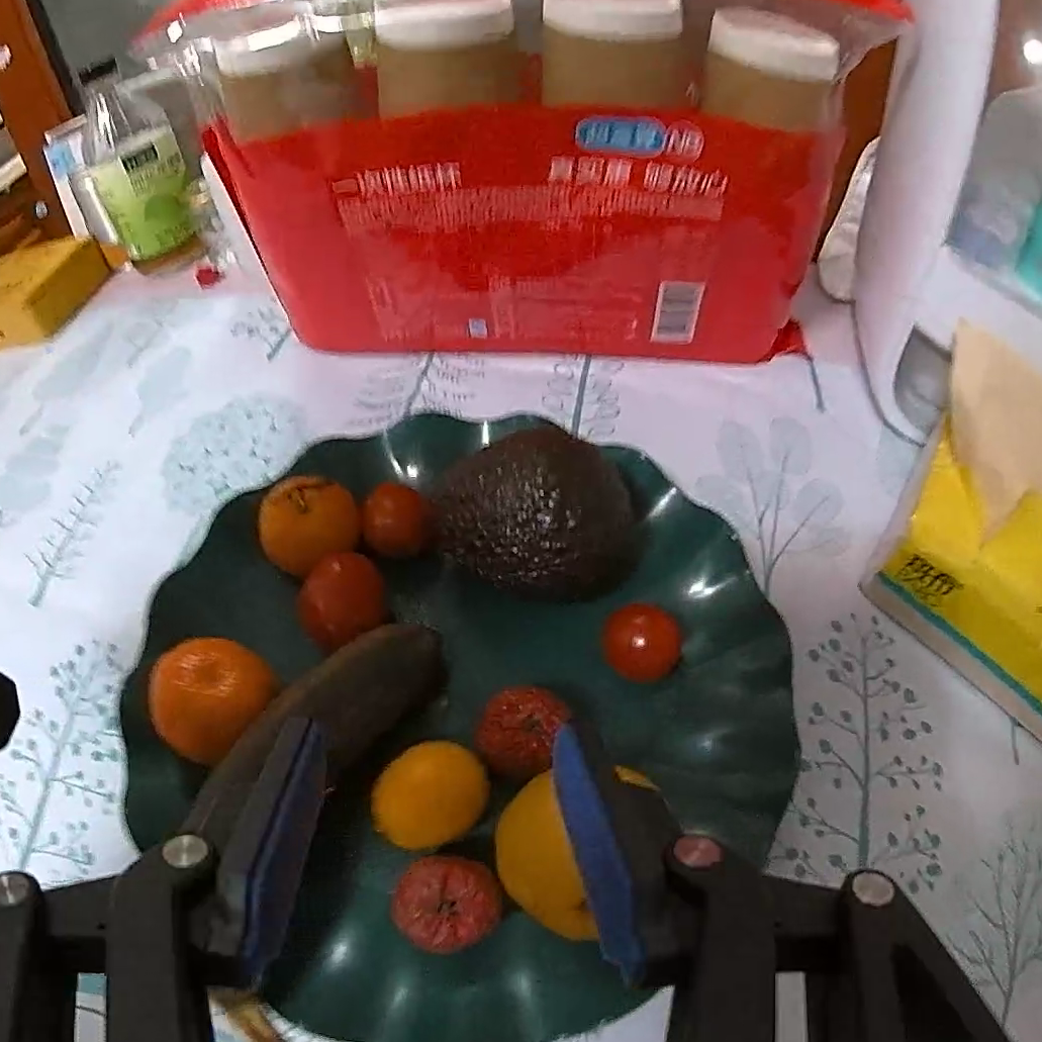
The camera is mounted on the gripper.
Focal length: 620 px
Q: How wide does the hand have to open to take the avocado at (x=534, y=511)?
A: 6.9 centimeters
Q: What's the range from the camera to the avocado at (x=534, y=511)?
A: 19.8 centimeters
